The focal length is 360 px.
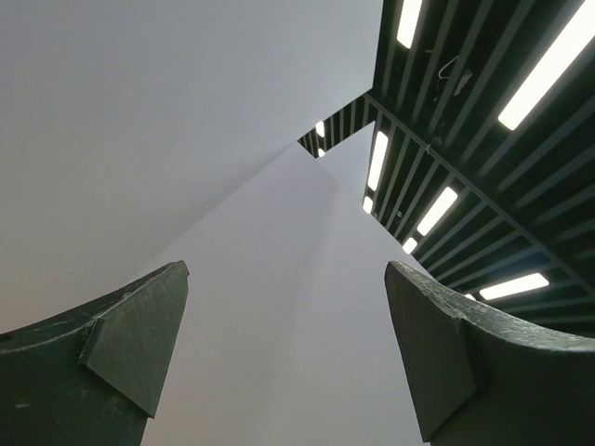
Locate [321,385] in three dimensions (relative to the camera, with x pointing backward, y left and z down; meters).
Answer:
(-0.846, -0.049, 0.366)

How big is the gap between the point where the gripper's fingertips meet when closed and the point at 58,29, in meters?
0.471

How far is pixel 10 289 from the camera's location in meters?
0.714

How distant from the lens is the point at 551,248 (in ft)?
8.133

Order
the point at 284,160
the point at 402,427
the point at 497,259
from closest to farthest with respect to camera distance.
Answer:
the point at 402,427, the point at 284,160, the point at 497,259

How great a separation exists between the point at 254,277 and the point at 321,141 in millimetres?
3478

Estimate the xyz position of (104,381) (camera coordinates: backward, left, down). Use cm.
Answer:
(-8.8, 4.8, 3.7)

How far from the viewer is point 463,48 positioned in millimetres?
1878

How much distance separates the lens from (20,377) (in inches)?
2.44

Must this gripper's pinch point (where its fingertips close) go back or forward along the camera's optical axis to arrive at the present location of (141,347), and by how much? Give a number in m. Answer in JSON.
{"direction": "back", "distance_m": 0.042}

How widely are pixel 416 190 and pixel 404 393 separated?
292.0 centimetres

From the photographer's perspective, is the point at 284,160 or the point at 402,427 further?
the point at 284,160

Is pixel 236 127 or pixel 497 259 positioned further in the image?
pixel 497 259

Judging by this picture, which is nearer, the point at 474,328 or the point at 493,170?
the point at 474,328

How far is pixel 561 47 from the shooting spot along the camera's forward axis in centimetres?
145.2

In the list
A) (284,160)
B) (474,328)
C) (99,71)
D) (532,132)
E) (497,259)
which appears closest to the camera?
(474,328)

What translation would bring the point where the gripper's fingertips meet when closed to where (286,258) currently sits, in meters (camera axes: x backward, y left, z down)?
(-0.797, 0.029, 0.063)

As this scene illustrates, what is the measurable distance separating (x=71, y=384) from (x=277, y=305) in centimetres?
85.4

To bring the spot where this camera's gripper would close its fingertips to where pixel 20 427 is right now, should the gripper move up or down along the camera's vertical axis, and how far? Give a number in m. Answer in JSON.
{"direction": "down", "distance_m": 0.020}

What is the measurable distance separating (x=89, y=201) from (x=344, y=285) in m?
0.588

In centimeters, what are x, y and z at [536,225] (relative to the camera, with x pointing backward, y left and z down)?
(-250.4, -164.5, -2.0)

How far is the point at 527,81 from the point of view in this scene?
65.97 inches

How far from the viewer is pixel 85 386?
0.080 metres

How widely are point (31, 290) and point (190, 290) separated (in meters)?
0.340

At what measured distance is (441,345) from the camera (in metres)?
0.095

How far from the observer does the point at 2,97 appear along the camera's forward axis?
0.448 m

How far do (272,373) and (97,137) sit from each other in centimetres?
62.7
